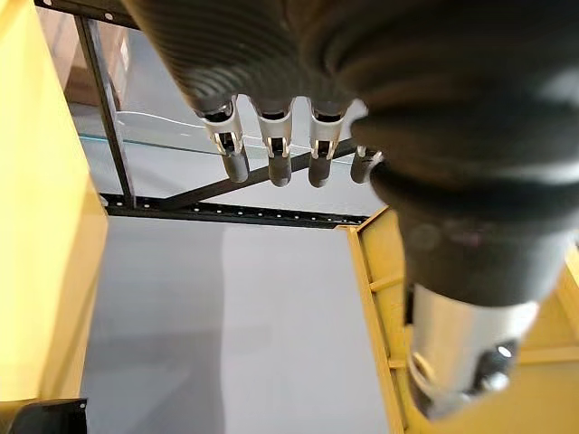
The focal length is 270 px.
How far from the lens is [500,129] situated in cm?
4.3

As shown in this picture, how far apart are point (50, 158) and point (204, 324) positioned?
61.1 cm

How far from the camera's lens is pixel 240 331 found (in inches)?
33.04

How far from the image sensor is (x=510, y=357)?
58mm

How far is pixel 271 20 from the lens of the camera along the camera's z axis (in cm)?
6.5

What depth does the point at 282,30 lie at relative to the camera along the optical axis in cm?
6.9

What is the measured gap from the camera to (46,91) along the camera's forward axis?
0.317 m

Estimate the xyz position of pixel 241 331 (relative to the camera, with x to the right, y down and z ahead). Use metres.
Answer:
(-0.172, 0.324, 0.840)

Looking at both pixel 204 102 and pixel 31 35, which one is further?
pixel 31 35

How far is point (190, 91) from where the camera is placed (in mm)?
83

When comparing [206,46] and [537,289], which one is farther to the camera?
[206,46]

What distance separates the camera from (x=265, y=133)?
15.0cm

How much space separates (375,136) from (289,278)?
93.5 centimetres

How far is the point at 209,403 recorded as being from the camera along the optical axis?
0.742 m

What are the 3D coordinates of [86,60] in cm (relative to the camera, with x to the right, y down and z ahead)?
(-28.1, -22.2, 36.3)

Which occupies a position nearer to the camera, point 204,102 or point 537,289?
point 537,289

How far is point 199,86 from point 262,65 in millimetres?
20

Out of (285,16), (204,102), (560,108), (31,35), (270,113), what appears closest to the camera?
(560,108)

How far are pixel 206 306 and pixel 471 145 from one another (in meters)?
0.887

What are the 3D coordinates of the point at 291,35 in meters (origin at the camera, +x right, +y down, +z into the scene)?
(-0.001, -0.049, 0.070)

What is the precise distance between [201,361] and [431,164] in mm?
876

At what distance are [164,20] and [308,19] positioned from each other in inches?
1.26

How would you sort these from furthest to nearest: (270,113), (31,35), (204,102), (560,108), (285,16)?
(31,35), (270,113), (204,102), (285,16), (560,108)
